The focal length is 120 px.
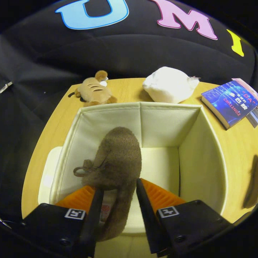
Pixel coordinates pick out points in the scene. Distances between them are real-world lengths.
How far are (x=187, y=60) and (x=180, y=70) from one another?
0.078 metres

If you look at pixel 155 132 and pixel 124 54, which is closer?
pixel 155 132

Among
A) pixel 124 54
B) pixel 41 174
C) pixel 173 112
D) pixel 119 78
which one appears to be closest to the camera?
pixel 173 112

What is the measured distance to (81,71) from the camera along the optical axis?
541 millimetres

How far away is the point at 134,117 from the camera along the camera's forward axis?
0.631 feet

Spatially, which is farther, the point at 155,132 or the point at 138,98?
the point at 138,98

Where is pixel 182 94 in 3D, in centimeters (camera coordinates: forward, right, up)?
(32.1, 16.5, 12.1)

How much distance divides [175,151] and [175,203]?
0.204m

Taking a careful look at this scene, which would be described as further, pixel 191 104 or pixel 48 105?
pixel 48 105

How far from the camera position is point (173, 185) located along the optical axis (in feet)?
0.712

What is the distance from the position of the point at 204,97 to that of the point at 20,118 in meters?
0.982

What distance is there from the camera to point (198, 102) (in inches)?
15.07

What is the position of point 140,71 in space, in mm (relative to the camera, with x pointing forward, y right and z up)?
(549, 66, 344)

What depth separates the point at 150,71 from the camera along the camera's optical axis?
54.1cm

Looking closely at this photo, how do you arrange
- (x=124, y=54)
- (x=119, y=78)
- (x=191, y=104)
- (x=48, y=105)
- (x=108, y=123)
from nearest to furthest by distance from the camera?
(x=108, y=123)
(x=191, y=104)
(x=124, y=54)
(x=119, y=78)
(x=48, y=105)

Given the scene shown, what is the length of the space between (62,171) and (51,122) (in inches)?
15.26

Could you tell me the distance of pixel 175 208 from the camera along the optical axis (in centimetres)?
6.1

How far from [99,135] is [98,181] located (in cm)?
10.7

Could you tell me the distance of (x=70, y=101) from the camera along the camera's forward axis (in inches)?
18.94

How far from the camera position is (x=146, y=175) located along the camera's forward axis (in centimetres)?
24.0

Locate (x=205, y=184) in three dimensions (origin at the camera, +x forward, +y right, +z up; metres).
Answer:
(0.119, 0.108, -0.085)

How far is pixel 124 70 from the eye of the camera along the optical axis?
1.782 feet

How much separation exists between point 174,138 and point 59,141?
34.3 centimetres
